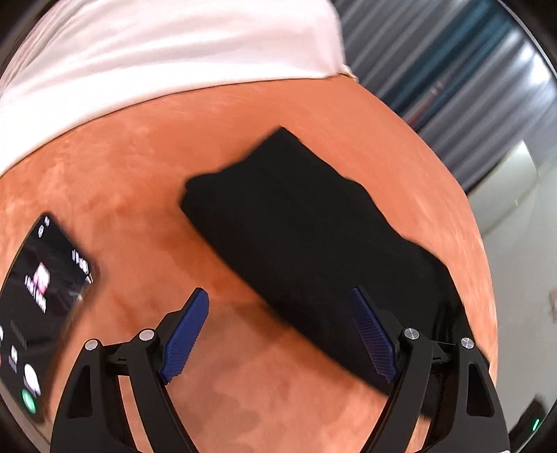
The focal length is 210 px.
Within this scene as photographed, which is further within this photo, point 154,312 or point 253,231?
point 253,231

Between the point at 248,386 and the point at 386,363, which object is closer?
the point at 386,363

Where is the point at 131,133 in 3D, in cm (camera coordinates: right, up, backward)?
(-15.9, 11.0, -17.7)

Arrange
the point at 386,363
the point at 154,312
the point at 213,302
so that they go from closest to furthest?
1. the point at 386,363
2. the point at 154,312
3. the point at 213,302

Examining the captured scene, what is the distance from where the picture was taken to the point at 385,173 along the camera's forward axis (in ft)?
1.358

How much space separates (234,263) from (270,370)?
0.087 m

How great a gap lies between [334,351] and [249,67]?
0.541 meters

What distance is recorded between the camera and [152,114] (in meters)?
0.204

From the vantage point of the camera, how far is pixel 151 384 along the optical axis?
0.046 metres

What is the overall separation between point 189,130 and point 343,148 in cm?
27.5

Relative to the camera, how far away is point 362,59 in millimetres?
1366

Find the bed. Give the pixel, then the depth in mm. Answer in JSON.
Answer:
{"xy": [313, 115], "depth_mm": 396}

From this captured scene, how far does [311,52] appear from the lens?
527 mm

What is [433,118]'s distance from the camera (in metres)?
1.341

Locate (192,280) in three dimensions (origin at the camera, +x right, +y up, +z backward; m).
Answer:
(-0.062, -0.032, -0.146)

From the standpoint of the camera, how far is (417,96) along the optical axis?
4.289 ft

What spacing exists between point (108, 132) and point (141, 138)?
0.046 m

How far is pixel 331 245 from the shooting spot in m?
0.209

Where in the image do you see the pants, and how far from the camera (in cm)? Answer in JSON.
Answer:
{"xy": [313, 240], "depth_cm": 20.2}
